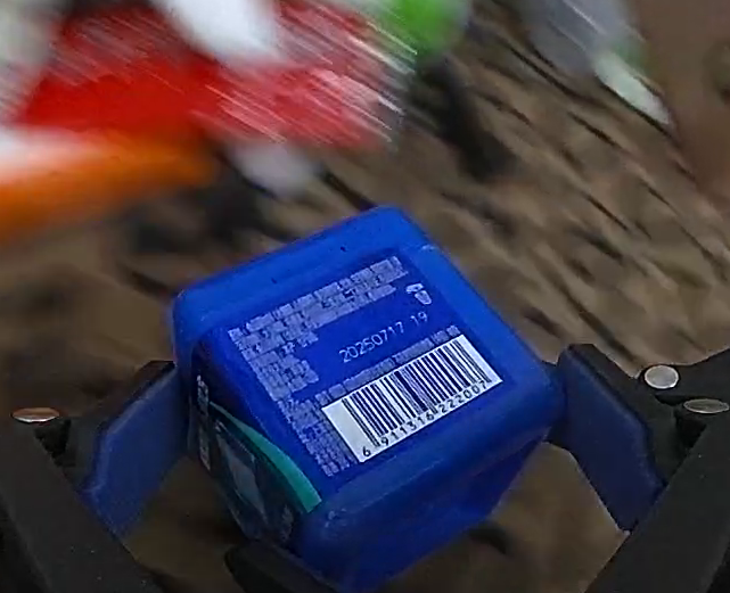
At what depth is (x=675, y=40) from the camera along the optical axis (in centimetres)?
37.8

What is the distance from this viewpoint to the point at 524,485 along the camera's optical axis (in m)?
0.226

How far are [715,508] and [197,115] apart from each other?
0.160m

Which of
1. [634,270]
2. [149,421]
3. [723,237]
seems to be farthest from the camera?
[723,237]

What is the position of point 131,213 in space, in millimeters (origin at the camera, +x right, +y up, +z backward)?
(-63, 21, -223)

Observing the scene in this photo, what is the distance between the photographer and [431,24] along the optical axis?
10.99 inches

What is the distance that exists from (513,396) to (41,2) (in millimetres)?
151

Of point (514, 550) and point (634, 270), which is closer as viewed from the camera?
point (514, 550)

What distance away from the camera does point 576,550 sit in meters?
0.219

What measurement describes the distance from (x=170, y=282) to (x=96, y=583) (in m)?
0.151

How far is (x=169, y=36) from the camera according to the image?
0.673 feet

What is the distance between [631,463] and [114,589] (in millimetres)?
74

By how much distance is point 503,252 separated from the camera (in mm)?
275

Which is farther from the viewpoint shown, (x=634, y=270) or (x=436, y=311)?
(x=634, y=270)

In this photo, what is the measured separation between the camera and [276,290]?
0.138 meters

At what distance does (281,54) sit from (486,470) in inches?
4.87

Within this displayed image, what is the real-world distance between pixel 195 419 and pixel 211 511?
50mm

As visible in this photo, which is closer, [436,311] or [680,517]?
[680,517]

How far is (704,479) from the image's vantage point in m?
0.086

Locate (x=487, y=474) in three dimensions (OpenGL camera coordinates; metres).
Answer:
(0.020, -0.030, -0.139)

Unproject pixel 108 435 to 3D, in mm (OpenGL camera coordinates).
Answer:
(-35, -20, -112)

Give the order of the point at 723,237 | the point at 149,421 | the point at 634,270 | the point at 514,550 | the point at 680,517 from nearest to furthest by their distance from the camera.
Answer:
the point at 680,517 → the point at 149,421 → the point at 514,550 → the point at 634,270 → the point at 723,237

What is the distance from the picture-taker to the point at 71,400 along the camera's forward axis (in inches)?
7.39
